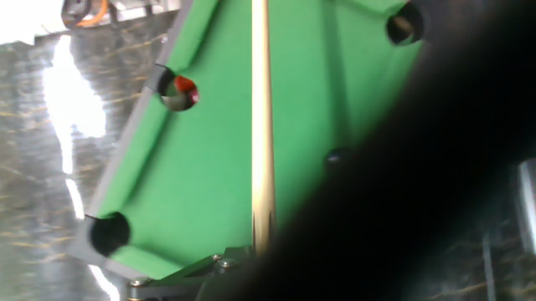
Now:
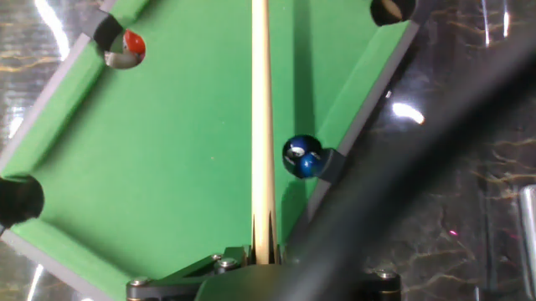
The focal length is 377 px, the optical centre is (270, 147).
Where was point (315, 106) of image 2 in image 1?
[349, 123]
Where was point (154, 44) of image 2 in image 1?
[206, 86]
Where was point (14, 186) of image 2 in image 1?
[107, 222]
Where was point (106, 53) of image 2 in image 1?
[164, 99]
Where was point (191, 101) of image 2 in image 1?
[244, 131]
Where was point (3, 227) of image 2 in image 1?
[105, 257]
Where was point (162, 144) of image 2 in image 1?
[225, 171]
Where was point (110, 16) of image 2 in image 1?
[167, 68]
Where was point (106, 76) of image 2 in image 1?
[171, 120]
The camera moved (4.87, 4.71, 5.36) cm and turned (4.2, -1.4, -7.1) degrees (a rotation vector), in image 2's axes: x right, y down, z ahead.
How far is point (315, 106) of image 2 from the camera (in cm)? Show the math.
Match in image 1: (349, 123)
Lens distortion: small
With the camera's turn undone = (349, 123) rotated by (-4.2, 1.4, 7.1) degrees = (359, 161)
Disparity in y = 161 − 106 = 55 px
Pixels from centre = 161 − 147 = 14 px
Depth = (focal length × move down − pixels from centre × move ahead) ÷ disparity = (377 × 4.71 − 14 × 5.36) ÷ 55 = (1775.67 − 75.04) ÷ 55 = 1700.63 ÷ 55 = 30.9 cm
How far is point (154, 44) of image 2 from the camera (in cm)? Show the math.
Match in image 1: (206, 86)
Lens distortion: small
With the camera's turn undone = (206, 86) rotated by (-4.2, 1.4, 7.1) degrees = (222, 107)
Disparity in x = 222 − 154 = 68 px
Pixels from centre = 222 − 270 = -48 px
Depth = (focal length × move right − pixels from centre × move ahead) ÷ disparity = (377 × 4.87 − (-48) × 5.36) ÷ 68 = (1835.99 − (-257.28)) ÷ 68 = 2093.27 ÷ 68 = 30.8 cm
